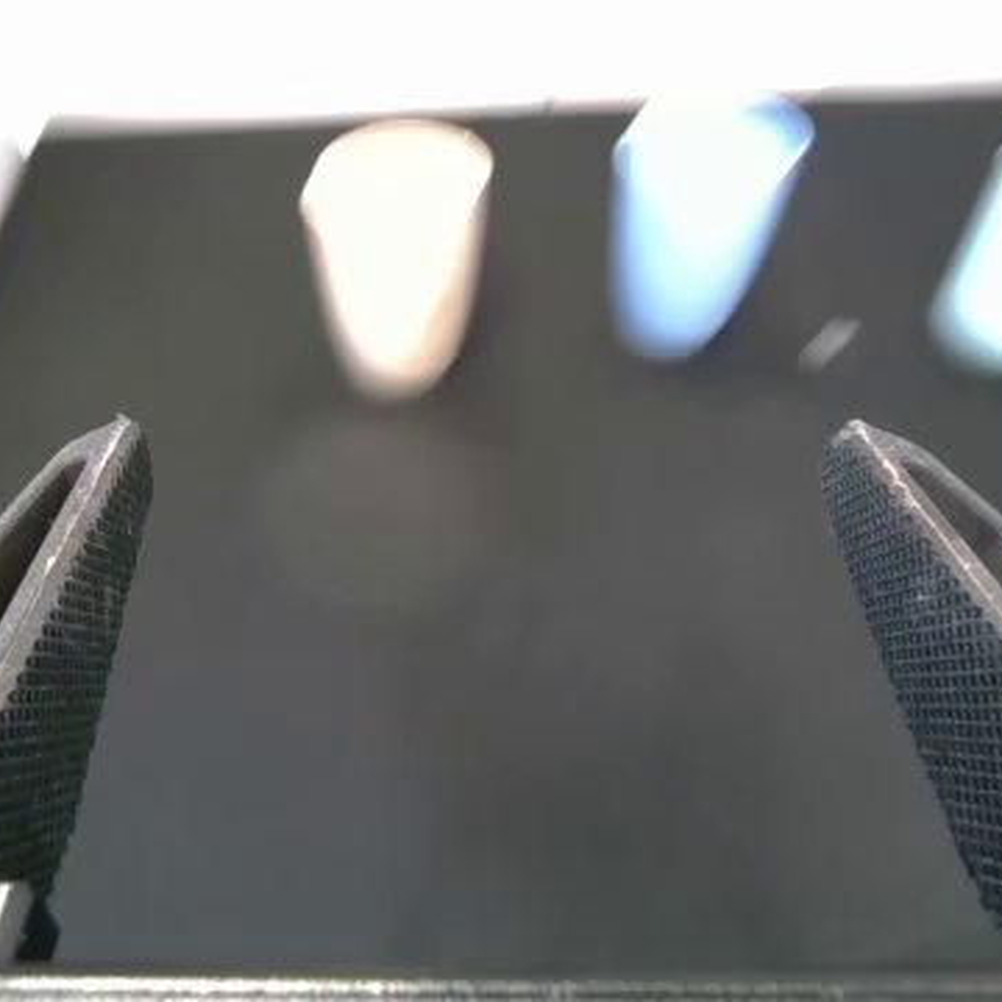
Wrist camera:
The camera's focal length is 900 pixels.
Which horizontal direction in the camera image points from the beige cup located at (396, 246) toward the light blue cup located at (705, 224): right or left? Right
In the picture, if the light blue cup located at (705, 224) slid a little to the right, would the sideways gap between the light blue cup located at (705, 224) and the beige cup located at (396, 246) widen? Yes
